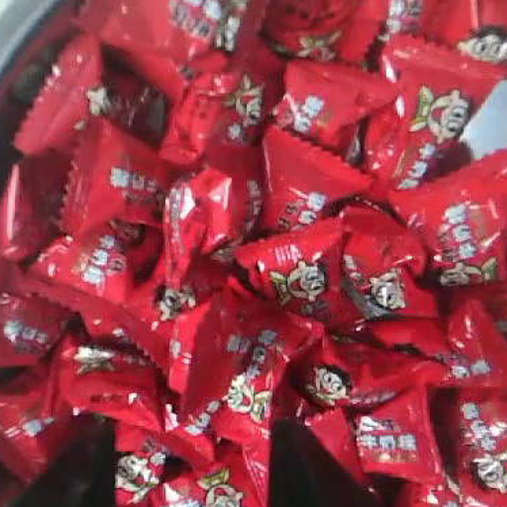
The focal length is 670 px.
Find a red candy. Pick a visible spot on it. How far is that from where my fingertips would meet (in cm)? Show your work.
Where the fingertips would meet: at (193, 470), depth: about 12.0 cm
Red candy: at (462, 213), depth: about 17.2 cm
Ahead = object depth - fingertip depth = 17.2 - 12.0 = 5.2 cm
Right of the fingertips: about 6.9 cm
Down from the fingertips: about -5.2 cm
Distance = sqrt(ahead^2 + right^2 + down^2) = sqrt(5.2^2 + 6.9^2 + (-5.2)^2) = 10.1 cm
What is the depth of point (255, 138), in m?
0.174
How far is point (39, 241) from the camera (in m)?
0.175
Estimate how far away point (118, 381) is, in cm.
18.0
